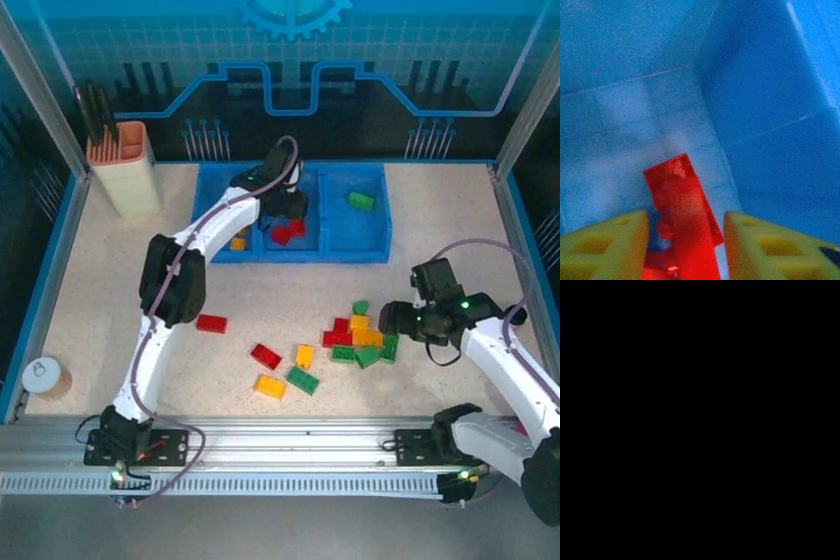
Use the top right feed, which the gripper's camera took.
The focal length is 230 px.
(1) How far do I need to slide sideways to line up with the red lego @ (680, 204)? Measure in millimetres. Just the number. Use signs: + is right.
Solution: -2
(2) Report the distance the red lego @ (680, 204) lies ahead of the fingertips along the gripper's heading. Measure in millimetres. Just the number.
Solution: 11
